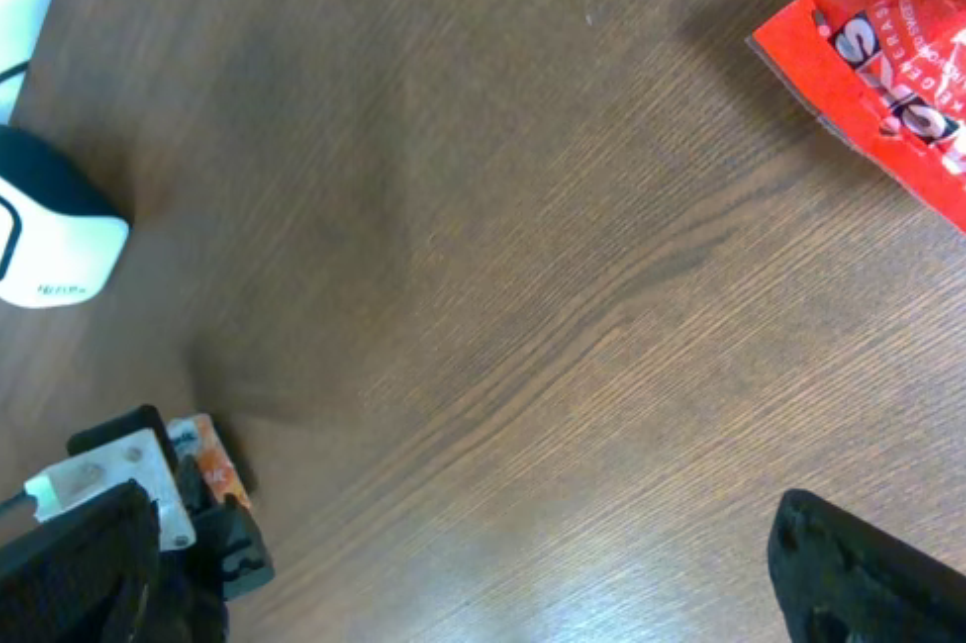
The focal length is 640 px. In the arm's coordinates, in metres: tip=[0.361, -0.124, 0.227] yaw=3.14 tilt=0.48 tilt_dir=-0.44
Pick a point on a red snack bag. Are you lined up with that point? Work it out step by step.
Red snack bag: pixel (935, 60)
Where the gripper would land: (676, 256)
Offset right in the image ≈ 0.081 m
Offset up in the image ≈ 0.080 m
Image right, in the arm's axes = (cos(yaw), sin(yaw)) = (cos(3.14), sin(3.14)) = (-1.000, 0.002)
Image up, in the arm's axes = (-sin(yaw), cos(yaw)) = (-0.002, -1.000)
Move = offset right · image right + offset up · image up = 0.081 · (-1.000, 0.002) + 0.080 · (-0.002, -1.000) = (-0.081, -0.080) m
New position = tip + move = (0.361, -0.124) + (-0.081, -0.080) = (0.280, -0.204) m
Distance to move = √((-0.081)² + (-0.080)²) = 0.114 m
Lined up (within 0.02 m)? 0.114 ≥ 0.02, so no
